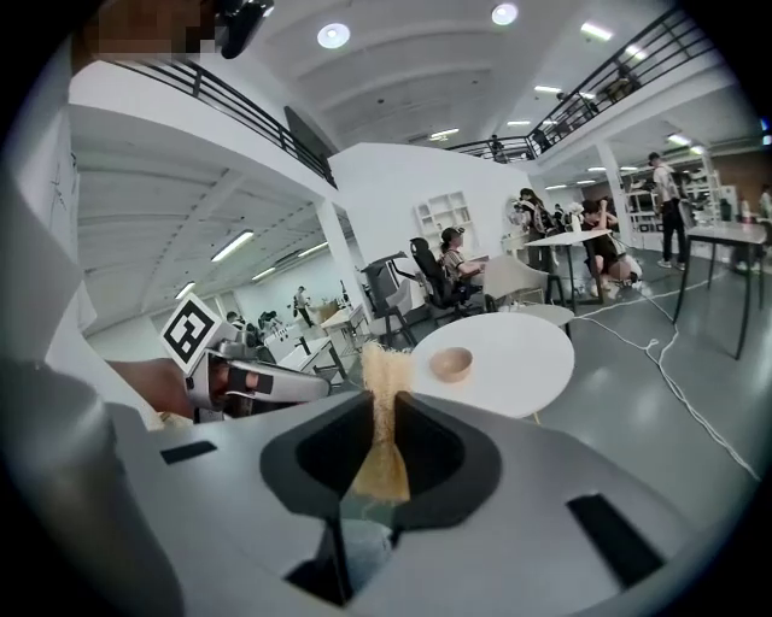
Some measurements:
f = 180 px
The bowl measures 11.6 centimetres across.
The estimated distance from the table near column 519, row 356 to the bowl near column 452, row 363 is 18.8 centimetres.
